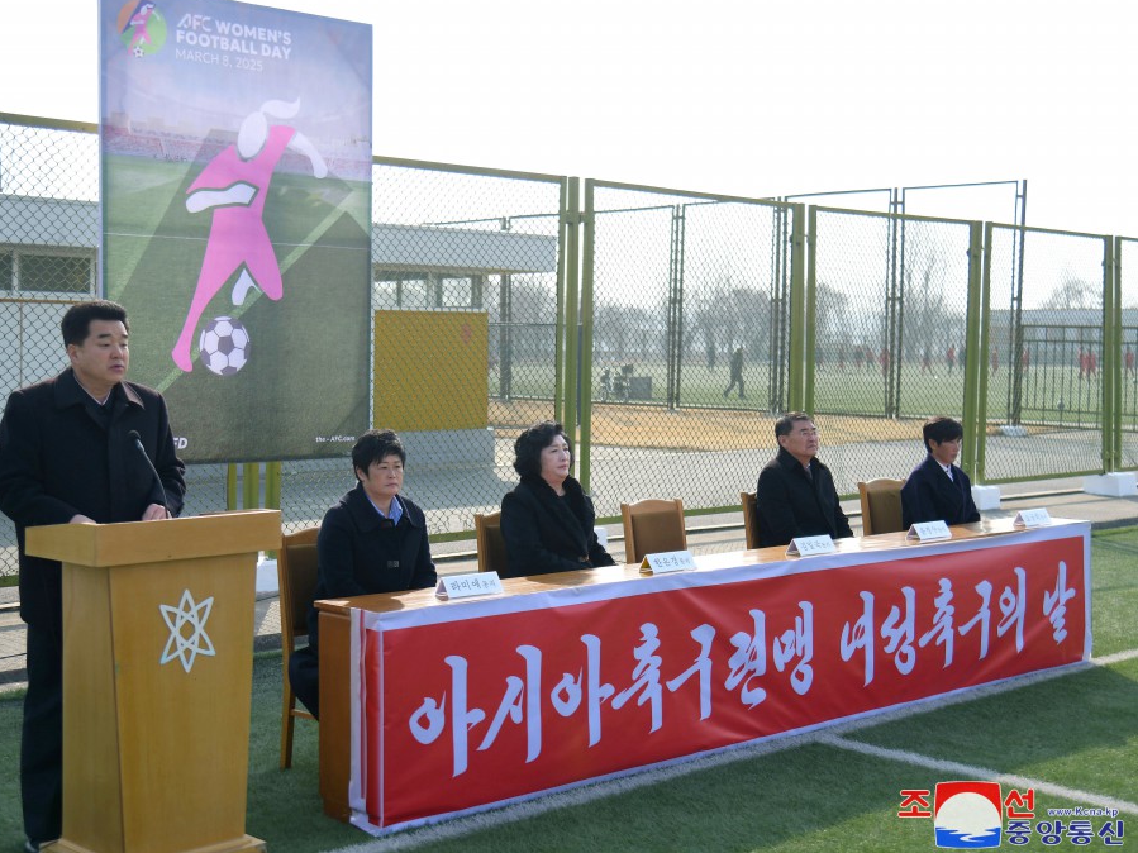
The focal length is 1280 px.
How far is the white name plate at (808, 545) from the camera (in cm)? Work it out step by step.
Opposite edges: (787, 549), (834, 543)
Physical span parallel to the image plane ≈ 20.3 cm
Span in the image = √((834 - 787)² + (549 - 543)²) = 47 px
Distance = focal length · physical span / span in the image = 1280 · 20.3 / 47 = 552.9 cm
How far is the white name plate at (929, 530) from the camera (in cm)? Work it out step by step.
Opposite edges: (907, 535), (950, 529)
Physical span parallel to the image plane ≈ 20.1 cm
Span in the image = √((950 - 907)² + (535 - 529)²) = 43 px
Distance = focal length · physical span / span in the image = 1280 · 20.1 / 43 = 598.3 cm
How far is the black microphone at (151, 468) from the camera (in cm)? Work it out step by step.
Opposite edges: (137, 431), (165, 518)
Physical span parallel to the image plane ≈ 28.5 cm
Span in the image = √((165 - 137)² + (518 - 431)²) = 91 px
Distance = focal length · physical span / span in the image = 1280 · 28.5 / 91 = 400.9 cm
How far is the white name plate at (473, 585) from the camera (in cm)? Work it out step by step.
Opposite edges: (435, 589), (501, 582)
Physical span parallel to the image plane ≈ 22.6 cm
Span in the image = √((501 - 435)² + (589 - 582)²) = 66 px
Distance = focal length · physical span / span in the image = 1280 · 22.6 / 66 = 438.3 cm
